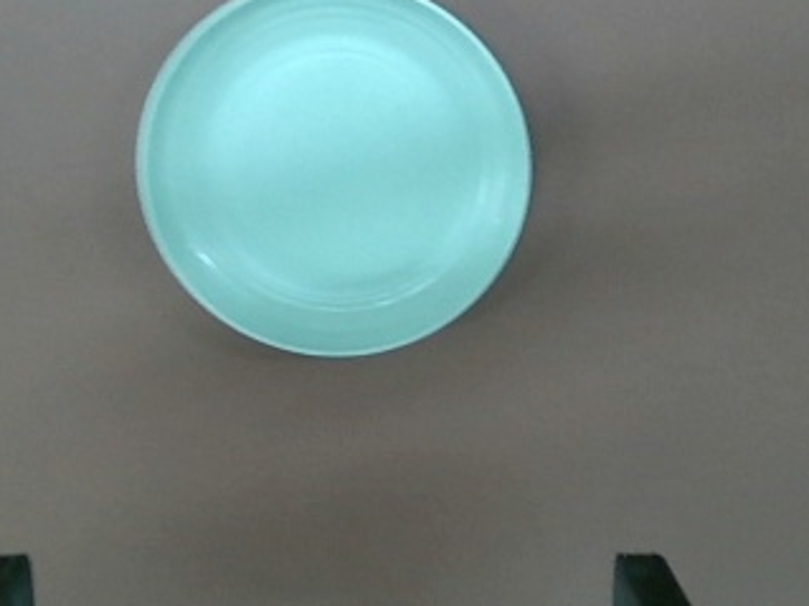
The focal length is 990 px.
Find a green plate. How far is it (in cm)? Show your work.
Position in the image: (333, 130)
Edge pixels: (161, 252), (505, 79)
Span in the image = sqrt((505 - 161)^2 + (252 - 79)^2) = 385 px
True span: about 19.7 cm
Distance = focal length * true span / span in the image = 990 * 19.7 / 385 = 50.7 cm
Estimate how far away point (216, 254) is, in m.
0.521
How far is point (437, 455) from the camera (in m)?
0.566
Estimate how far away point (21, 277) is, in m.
0.538
